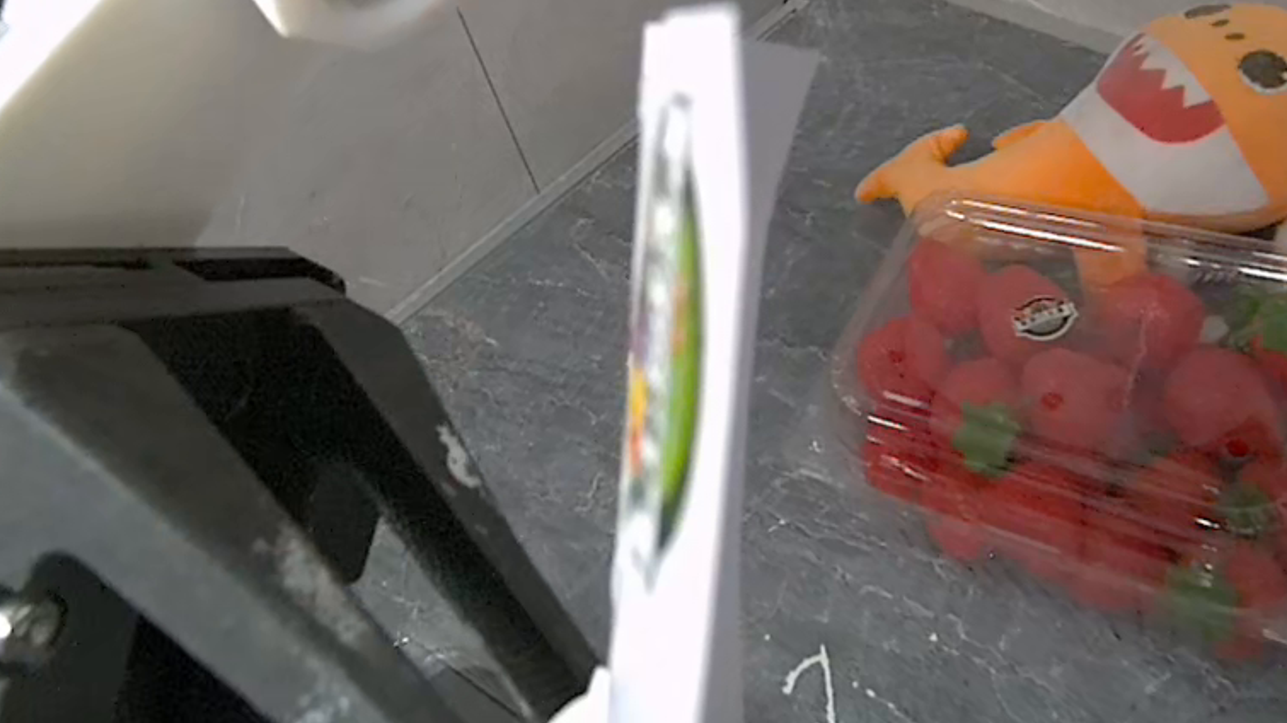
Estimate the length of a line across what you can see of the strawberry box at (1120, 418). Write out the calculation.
Actual size ≈ 16.2 cm
Edges: (1063, 591), (1184, 227)
Apparent size = √((1184 - 1063)² + (591 - 227)²) = 384 px
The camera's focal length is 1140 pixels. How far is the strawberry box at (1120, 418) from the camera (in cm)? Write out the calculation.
Distance = focal length · actual size / apparent size = 1140 · 16.2 / 384 = 48.1 cm
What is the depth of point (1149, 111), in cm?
52.6
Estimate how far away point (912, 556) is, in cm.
50.4
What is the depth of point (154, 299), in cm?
14.2
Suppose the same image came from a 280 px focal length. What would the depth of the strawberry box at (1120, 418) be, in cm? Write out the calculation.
Distance = focal length · actual size / apparent size = 280 · 16.2 / 384 = 11.8 cm
